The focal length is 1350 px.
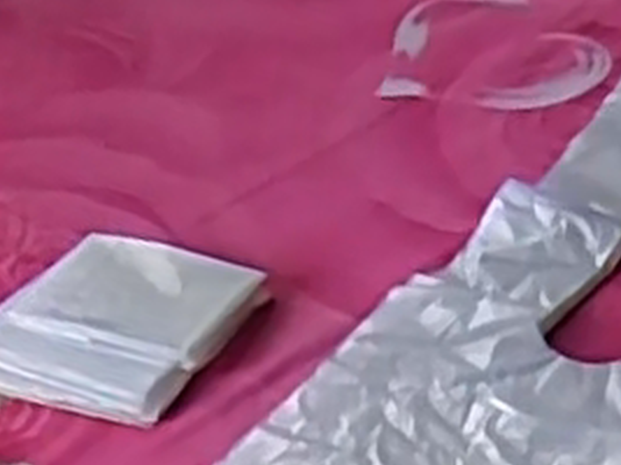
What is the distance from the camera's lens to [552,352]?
1.610 ft

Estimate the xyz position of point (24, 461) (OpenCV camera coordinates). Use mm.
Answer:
(-101, 81, 495)

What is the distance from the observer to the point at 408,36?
70.3 cm

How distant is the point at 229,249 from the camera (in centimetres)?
57.2

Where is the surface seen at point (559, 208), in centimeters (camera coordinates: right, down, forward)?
(10.0, -1.0, 53.8)

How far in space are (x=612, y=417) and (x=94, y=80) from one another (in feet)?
1.17

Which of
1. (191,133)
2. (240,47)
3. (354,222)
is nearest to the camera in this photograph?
(354,222)

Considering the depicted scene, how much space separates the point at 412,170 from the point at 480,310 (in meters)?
0.11

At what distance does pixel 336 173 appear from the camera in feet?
2.01

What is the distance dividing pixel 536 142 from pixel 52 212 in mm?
220

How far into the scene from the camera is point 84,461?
0.49 metres

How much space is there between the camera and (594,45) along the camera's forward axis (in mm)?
673

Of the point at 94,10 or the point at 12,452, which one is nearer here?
the point at 12,452

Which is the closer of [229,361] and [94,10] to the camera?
[229,361]

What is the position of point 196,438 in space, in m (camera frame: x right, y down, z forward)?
(-0.040, 0.073, 0.488)

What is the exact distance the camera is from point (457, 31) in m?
0.70

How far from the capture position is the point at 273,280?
552 mm

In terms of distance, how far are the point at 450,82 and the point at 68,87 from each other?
0.638 ft

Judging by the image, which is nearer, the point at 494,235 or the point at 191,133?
the point at 494,235

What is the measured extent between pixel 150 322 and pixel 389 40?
0.25 m

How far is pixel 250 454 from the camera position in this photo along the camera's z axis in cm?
47.1

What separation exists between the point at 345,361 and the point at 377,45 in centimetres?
25.2

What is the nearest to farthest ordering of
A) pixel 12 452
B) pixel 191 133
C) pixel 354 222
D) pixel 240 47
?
pixel 12 452 < pixel 354 222 < pixel 191 133 < pixel 240 47
